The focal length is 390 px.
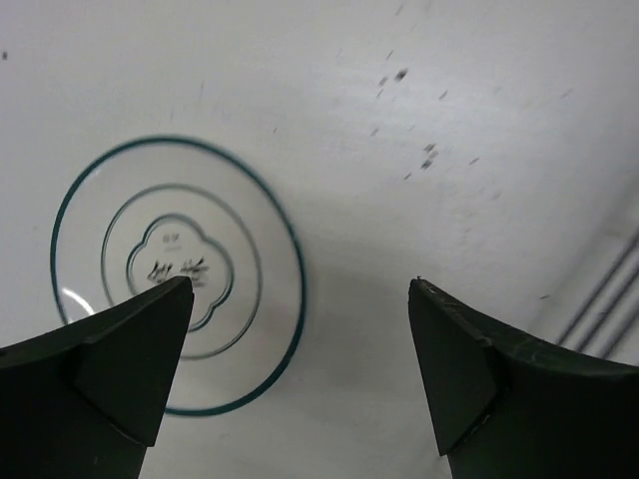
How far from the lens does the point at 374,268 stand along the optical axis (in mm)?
244

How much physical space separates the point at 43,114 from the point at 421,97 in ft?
0.824

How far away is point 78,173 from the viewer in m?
0.267

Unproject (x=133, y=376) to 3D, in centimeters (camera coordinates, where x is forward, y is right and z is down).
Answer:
(10.3, -4.7, 3.5)

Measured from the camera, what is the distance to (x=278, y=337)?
0.259 meters

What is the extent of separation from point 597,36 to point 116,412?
0.279 m

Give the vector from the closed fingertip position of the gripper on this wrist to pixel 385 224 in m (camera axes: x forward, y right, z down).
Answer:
(0.090, 0.050, -0.029)

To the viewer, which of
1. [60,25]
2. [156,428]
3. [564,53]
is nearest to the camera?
[156,428]

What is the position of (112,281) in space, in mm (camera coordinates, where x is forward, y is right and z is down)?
(273, -140, 27)

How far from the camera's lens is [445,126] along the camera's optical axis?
22.8 centimetres

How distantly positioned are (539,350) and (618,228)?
19.3 cm

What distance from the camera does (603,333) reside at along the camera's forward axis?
0.228 m

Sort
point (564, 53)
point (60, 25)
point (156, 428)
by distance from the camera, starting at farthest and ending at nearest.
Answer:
point (60, 25), point (564, 53), point (156, 428)

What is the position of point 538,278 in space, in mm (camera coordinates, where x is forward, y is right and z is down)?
(230, 134, 21)

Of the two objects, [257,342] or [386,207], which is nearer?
[386,207]

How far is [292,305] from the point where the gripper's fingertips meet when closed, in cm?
10.8

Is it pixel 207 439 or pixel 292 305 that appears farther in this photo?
pixel 207 439

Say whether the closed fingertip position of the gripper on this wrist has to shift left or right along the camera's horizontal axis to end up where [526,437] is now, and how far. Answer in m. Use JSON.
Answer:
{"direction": "right", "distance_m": 0.042}

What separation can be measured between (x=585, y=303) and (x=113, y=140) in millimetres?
313

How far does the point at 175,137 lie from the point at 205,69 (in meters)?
0.047

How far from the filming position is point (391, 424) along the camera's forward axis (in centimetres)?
25.5

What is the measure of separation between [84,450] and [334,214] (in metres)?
0.184

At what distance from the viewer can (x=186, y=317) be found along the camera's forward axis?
0.145 m

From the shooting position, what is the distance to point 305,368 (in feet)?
0.850

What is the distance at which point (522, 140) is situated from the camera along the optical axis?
0.222 meters

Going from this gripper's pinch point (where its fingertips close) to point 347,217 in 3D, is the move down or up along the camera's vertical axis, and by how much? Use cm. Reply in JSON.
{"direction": "up", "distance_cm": 3.3}

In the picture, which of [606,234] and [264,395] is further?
[264,395]
